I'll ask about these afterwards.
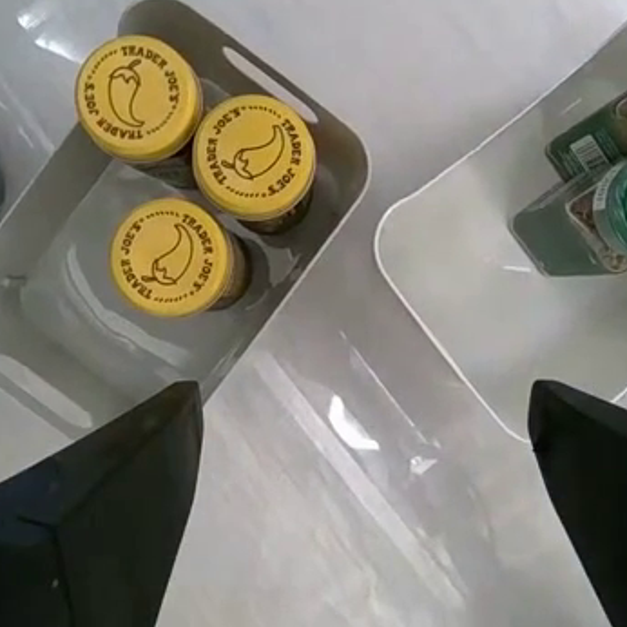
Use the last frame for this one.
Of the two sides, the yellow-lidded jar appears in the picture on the left.
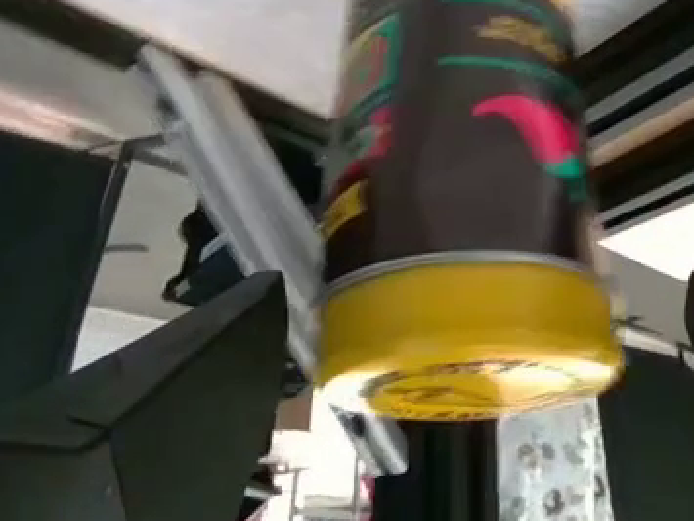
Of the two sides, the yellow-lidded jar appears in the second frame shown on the right.
